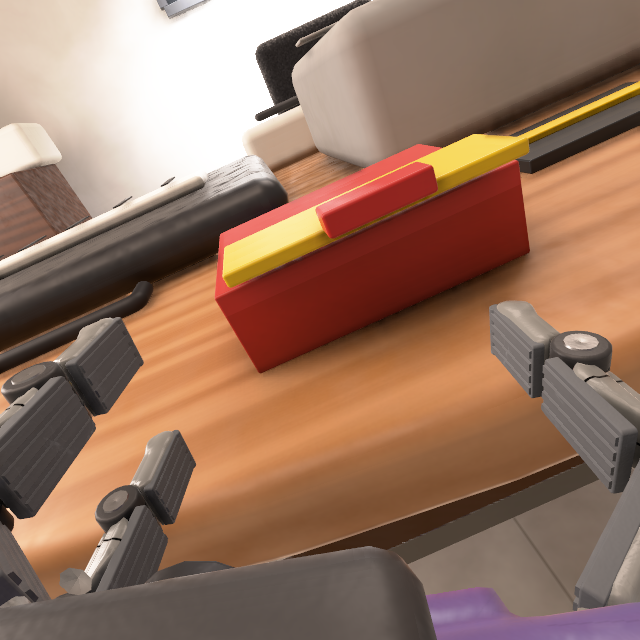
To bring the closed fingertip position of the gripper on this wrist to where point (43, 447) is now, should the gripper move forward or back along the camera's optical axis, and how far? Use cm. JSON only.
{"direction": "back", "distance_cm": 5.5}

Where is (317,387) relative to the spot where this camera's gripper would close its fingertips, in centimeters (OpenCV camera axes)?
(-0.2, 2.7, 10.4)

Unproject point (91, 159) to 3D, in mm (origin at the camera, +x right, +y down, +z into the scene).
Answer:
(-1535, -1078, 2673)

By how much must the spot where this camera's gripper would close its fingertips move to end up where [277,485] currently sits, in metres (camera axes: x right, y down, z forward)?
(-0.023, 0.070, 0.056)

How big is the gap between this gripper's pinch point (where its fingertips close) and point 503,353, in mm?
65

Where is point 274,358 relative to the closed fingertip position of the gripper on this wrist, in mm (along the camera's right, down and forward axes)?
(-34, 11, 138)

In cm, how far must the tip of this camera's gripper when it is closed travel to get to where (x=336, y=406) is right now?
8.9

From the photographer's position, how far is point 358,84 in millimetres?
537

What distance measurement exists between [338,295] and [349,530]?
14.6 cm

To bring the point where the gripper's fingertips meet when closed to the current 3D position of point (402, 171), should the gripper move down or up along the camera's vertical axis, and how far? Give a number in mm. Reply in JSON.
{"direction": "up", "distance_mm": 92}

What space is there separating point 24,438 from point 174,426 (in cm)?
19.7

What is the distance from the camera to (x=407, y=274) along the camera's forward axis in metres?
0.281

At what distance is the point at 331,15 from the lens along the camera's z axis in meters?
1.594

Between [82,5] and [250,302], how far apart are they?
10.052 feet

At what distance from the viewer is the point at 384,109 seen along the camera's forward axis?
0.547m

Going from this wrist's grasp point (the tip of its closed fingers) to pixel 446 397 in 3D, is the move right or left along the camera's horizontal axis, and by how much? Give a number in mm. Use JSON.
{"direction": "right", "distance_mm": 66}

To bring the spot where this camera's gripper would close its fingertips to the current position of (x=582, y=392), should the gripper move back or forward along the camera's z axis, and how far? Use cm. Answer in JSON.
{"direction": "back", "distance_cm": 5.6}

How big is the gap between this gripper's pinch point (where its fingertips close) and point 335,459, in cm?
7.8

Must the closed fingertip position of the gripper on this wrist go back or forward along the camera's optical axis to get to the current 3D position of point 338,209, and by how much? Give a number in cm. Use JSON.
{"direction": "forward", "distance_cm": 4.0}

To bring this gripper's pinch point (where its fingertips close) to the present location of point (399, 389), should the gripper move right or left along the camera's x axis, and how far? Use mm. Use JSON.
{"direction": "right", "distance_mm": 45}
